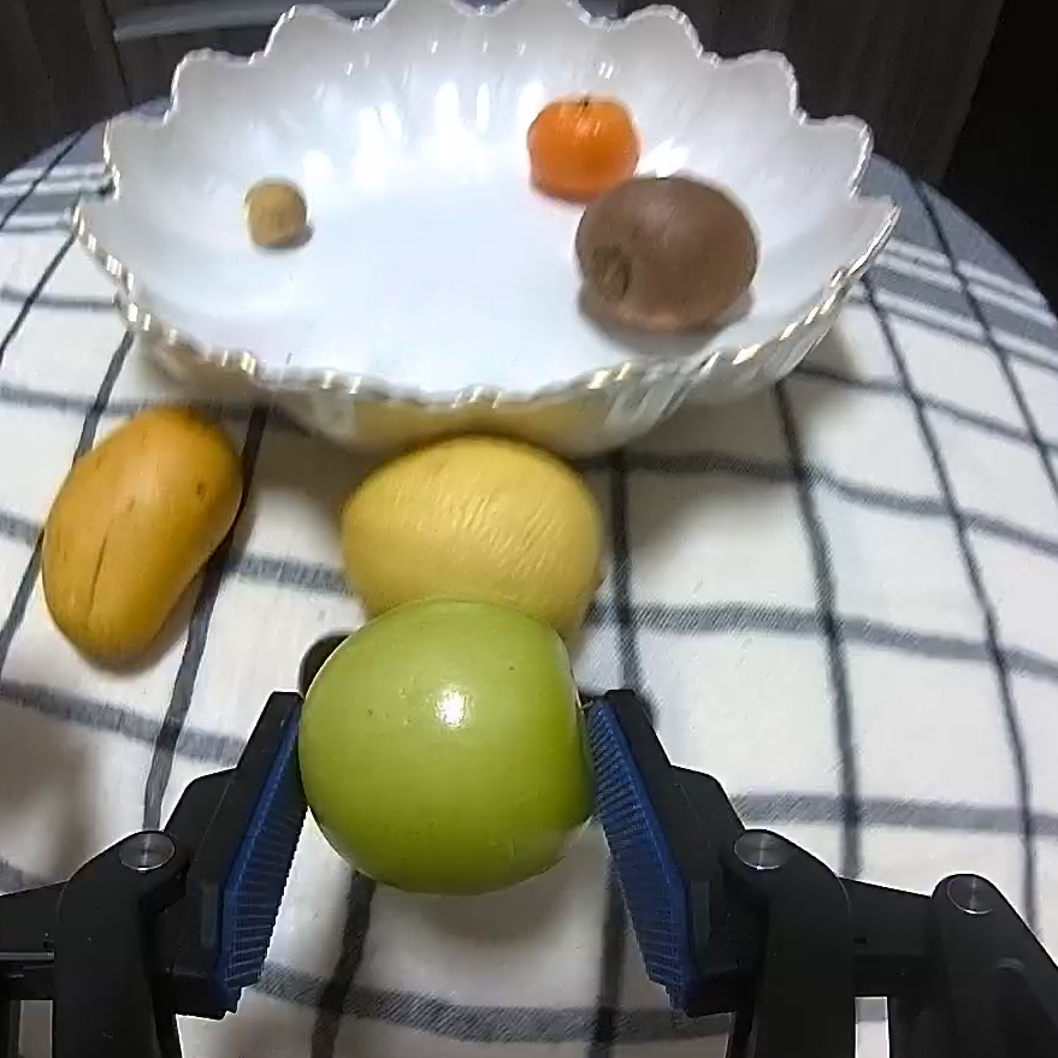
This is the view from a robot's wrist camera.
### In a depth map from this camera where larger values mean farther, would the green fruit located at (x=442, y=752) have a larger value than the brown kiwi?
No.

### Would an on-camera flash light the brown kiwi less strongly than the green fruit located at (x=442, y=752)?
Yes.

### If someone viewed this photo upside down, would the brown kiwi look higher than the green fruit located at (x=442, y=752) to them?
No.

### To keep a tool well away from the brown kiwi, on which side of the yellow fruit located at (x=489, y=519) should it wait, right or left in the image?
Left.

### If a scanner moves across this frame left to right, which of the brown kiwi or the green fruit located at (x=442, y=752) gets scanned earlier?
The green fruit.

